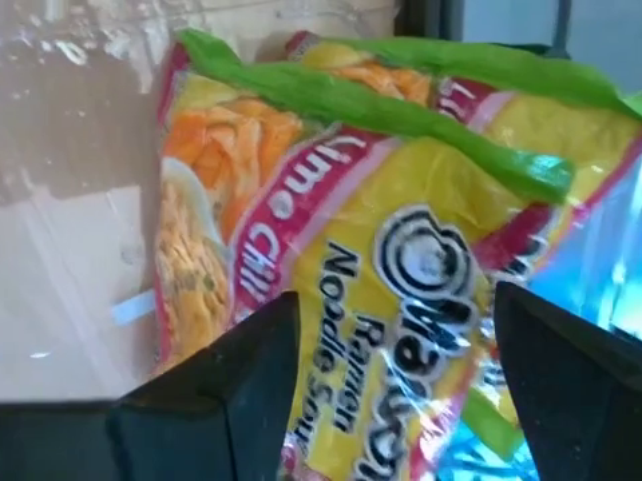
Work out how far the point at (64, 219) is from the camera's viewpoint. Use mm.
It's 141 mm away.

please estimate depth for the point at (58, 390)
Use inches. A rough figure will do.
6 in or so.

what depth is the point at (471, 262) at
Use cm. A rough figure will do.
Around 10 cm.

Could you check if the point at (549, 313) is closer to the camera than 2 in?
no

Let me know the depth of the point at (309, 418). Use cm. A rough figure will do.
It's 11 cm away.

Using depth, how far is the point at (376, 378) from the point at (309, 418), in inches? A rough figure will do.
Straight line: 1 in.

